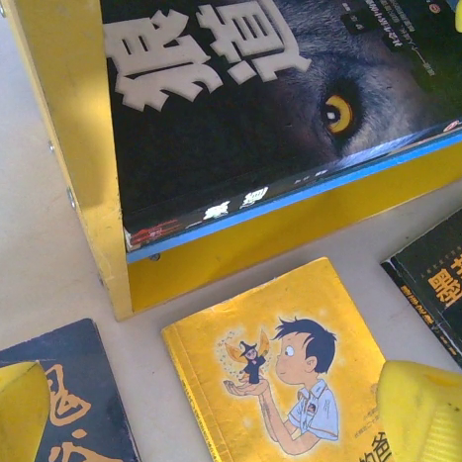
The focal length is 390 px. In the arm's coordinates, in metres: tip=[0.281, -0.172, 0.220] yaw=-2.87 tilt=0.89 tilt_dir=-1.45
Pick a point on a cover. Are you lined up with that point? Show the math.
Cover: at (85, 439)
Where the gripper would land if lowered straight down: (161, 402)
Gap right in the image: about -0.049 m
Gap up in the image: about -0.022 m
Image right, in the arm's axes = (cos(yaw), sin(yaw)) = (cos(-2.87), sin(-2.87)) = (-0.963, -0.268)
Image up, in the arm's axes = (-sin(yaw), cos(yaw)) = (0.268, -0.963)
Move = gap right * image right + gap up * image up = -0.049 * (-0.963, -0.268) + (-0.022) * (0.268, -0.963) = (0.041, 0.034) m
New position = tip + move = (0.281, -0.172) + (0.041, 0.034) = (0.322, -0.138) m
Distance to move = sqrt(0.041^2 + 0.034^2) = 0.053 m
Lined up (within 0.02 m)? 0.053 >= 0.02, so no
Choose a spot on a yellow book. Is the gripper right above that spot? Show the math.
Yellow book: at (279, 363)
Where the gripper would land if lowered straight down: (161, 402)
Gap right in the image: about 0.084 m
Gap up in the image: about 0.026 m
Image right, in the arm's axes = (cos(yaw), sin(yaw)) = (cos(-2.87), sin(-2.87)) = (-0.963, -0.268)
Image up, in the arm's axes = (-sin(yaw), cos(yaw)) = (0.268, -0.963)
Move = gap right * image right + gap up * image up = 0.084 * (-0.963, -0.268) + 0.026 * (0.268, -0.963) = (-0.074, -0.048) m
New position = tip + move = (0.281, -0.172) + (-0.074, -0.048) = (0.207, -0.220) m
Distance to move = sqrt((-0.074)^2 + (-0.048)^2) = 0.088 m
Lined up (within 0.02 m)? 0.088 >= 0.02, so no
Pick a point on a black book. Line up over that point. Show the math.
Black book: at (457, 274)
Where the gripper would land if lowered straight down: (161, 402)
Gap right in the image: about 0.251 m
Gap up in the image: about 0.100 m
Image right, in the arm's axes = (cos(yaw), sin(yaw)) = (cos(-2.87), sin(-2.87)) = (-0.963, -0.268)
Image up, in the arm's axes = (-sin(yaw), cos(yaw)) = (0.268, -0.963)
Move = gap right * image right + gap up * image up = 0.251 * (-0.963, -0.268) + 0.100 * (0.268, -0.963) = (-0.215, -0.164) m
New position = tip + move = (0.281, -0.172) + (-0.215, -0.164) = (0.066, -0.336) m
Distance to move = sqrt((-0.215)^2 + (-0.164)^2) = 0.270 m
Lined up before the move (within 0.02 m)? 0.270 >= 0.02, so no
